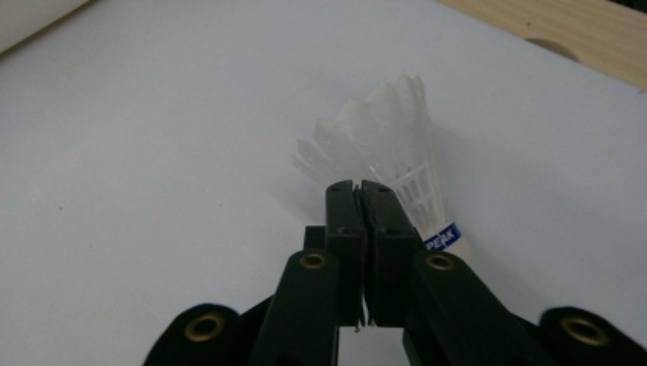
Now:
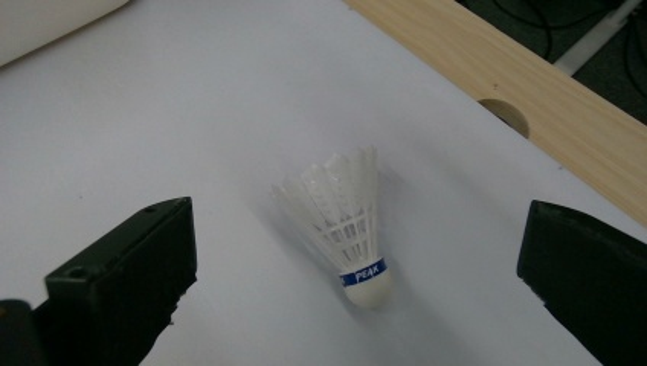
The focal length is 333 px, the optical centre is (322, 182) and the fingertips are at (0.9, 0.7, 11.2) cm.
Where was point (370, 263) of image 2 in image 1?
[439, 230]
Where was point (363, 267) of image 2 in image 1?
[432, 235]
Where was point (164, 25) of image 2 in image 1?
[143, 11]
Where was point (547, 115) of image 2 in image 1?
[597, 45]
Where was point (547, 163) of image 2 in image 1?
[622, 90]
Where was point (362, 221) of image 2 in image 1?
[423, 174]
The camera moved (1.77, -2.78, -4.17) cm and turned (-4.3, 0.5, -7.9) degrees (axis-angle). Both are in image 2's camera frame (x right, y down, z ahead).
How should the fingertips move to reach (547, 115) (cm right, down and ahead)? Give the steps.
Match in image 1: (597, 45)
Lens distortion: small
Corrected for the turn = (597, 45) rotated by (4.3, -0.5, 7.9) degrees = (619, 57)
Parallax in x = 619 - 547 = 72 px
Pixels from centre = 619 - 322 = 297 px
Depth = (focal length * move right - pixels from centre * move ahead) / parallax = (333 * 1.77 - 297 * (-4.17)) / 72 = (589.41 - (-1238.49)) / 72 = 1827.9 / 72 = 25.4 cm
Right of the camera ~ 17.3 cm
Down from the camera ~ -5.2 cm
From the fingertips = (right, down, depth) - fingertips = (17.3, -5.2, 25.4) - (0.9, 0.7, 11.2) = (16.4, -5.9, 14.2) cm
If I closed now, would that point be between the fingertips? no
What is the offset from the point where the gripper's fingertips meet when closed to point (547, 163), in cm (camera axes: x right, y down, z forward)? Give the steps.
Match in image 1: (622, 90)
Lens distortion: small
Corrected for the turn = (622, 90) rotated by (4.3, -0.5, 7.9) degrees = (634, 106)
Parallax in x = 634 - 547 = 87 px
Pixels from centre = 634 - 322 = 312 px
Depth = (focal length * move right - pixels from centre * move ahead) / parallax = (333 * 1.77 - 312 * (-4.17)) / 87 = (589.41 - (-1301.04)) / 87 = 1890.45 / 87 = 21.7 cm
Right of the camera = (x - centre x) * depth / focal length = (547 - 322) * 21.7 / 333 = 14.7 cm
Down from the camera = (y - centre y) * depth / focal length = (163 - 182) * 21.7 / 333 = -1.2 cm
From the fingertips = (right, down, depth) - fingertips = (14.7, -1.2, 21.7) - (0.9, 0.7, 11.2) = (13.8, -1.9, 10.5) cm
If I closed now, would that point be between the fingertips? no
